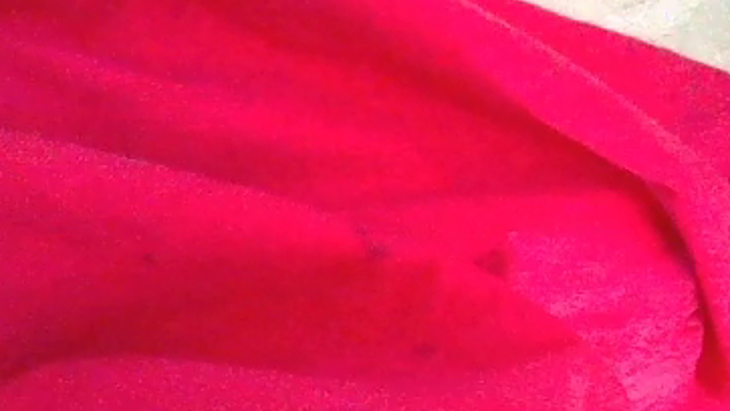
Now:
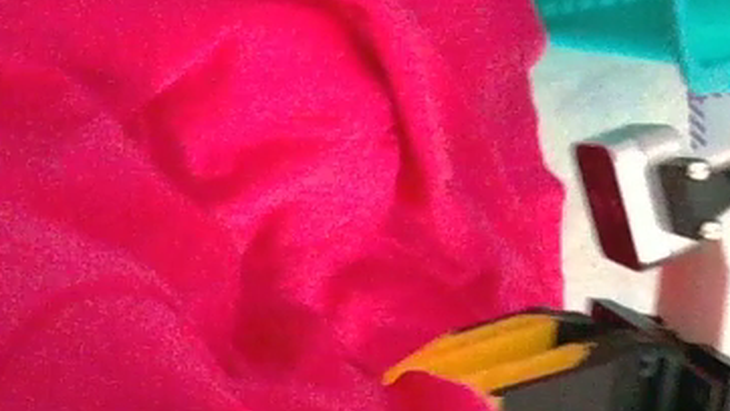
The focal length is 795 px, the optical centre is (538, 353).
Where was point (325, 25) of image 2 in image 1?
[624, 209]
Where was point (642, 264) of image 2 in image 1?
moved
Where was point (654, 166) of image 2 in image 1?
moved
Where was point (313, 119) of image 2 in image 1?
[602, 318]
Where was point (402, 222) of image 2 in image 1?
[700, 410]
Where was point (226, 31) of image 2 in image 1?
[507, 236]
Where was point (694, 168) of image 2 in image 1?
moved
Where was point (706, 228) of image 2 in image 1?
moved
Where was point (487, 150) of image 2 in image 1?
out of view
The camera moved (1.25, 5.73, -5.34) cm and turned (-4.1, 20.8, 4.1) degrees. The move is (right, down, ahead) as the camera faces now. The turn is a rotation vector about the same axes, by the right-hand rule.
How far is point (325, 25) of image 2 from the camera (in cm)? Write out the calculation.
In image 1: (624, 209)
Lens distortion: small
Without the rotation = (624, 209) rotated by (4.1, -20.8, -4.1) degrees = (316, 148)
Parallax in y = 148 − 25 = 123 px
Pixels from centre = 148 − 353 = -205 px
Depth = (focal length × move down − pixels from centre × move ahead) ÷ parallax = (795 × 5.73 − (-205) × (-5.34)) ÷ 123 = (4555.35 − 1094.7) ÷ 123 = 3460.65 ÷ 123 = 28.1 cm
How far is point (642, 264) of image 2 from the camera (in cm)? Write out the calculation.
In image 1: it moved, so can't triangulate
Depth by eye ≈ 24.4 cm
